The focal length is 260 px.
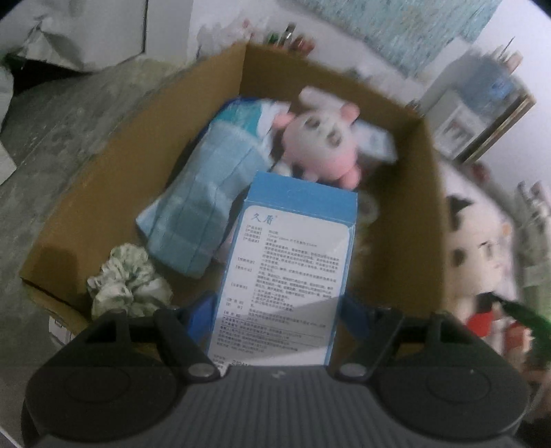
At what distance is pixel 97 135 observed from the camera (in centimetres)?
73.6

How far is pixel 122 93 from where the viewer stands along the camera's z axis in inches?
33.81

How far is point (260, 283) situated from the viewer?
13.0 cm

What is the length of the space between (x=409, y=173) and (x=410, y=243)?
0.346 feet

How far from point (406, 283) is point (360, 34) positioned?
160.4 cm

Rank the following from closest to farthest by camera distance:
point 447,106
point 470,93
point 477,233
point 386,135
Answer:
1. point 477,233
2. point 386,135
3. point 470,93
4. point 447,106

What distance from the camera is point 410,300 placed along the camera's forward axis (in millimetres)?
203

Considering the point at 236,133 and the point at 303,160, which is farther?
the point at 303,160

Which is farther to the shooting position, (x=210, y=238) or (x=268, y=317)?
(x=210, y=238)

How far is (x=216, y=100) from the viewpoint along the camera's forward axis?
293mm

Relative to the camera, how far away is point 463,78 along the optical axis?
3.489ft

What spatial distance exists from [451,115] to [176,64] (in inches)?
62.17

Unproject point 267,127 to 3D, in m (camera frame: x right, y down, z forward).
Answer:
(-0.013, -0.136, 0.303)

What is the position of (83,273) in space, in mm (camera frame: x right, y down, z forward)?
(-154, 30, 160)

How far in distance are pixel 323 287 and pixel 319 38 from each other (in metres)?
1.71

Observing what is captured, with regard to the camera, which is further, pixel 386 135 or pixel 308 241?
pixel 386 135

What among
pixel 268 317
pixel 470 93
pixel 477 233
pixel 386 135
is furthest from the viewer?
pixel 470 93

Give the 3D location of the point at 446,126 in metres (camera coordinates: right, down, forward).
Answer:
(1.050, -0.677, 1.237)

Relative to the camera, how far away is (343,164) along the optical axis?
29.7 centimetres

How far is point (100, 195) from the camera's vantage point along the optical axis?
157mm

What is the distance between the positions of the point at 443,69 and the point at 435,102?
0.26 meters

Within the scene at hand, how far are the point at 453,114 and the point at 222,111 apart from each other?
4.969 feet

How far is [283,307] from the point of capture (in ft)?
0.42
